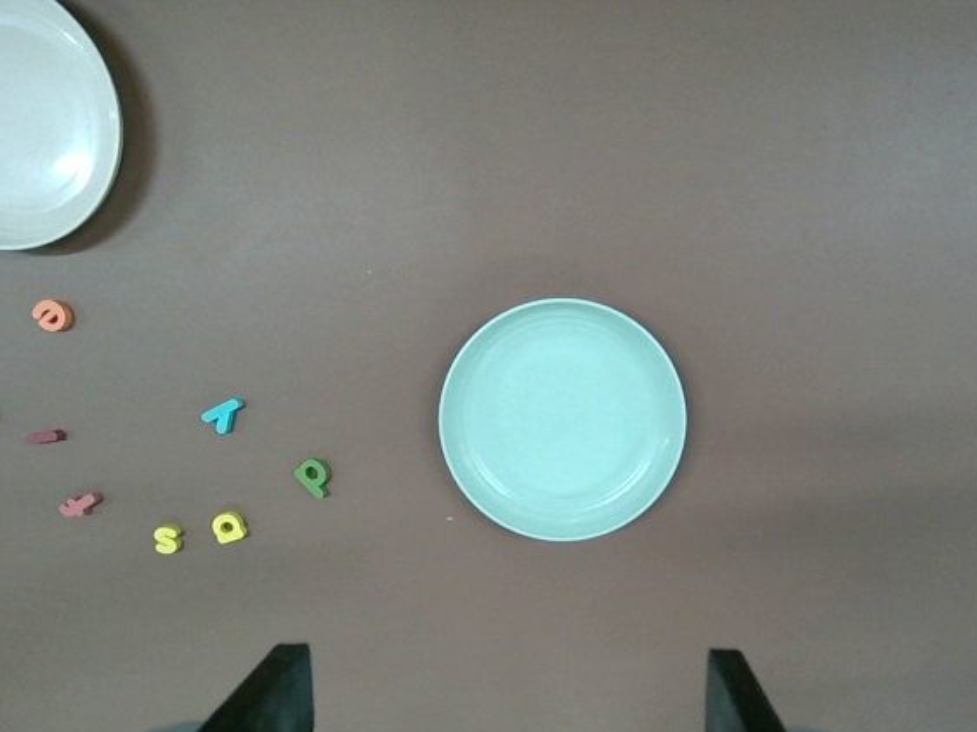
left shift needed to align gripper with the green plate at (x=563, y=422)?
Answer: No
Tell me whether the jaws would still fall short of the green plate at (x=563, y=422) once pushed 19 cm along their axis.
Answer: Yes
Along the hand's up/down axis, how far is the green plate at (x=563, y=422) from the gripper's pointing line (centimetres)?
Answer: up: 1.1
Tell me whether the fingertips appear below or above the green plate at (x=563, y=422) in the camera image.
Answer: Below
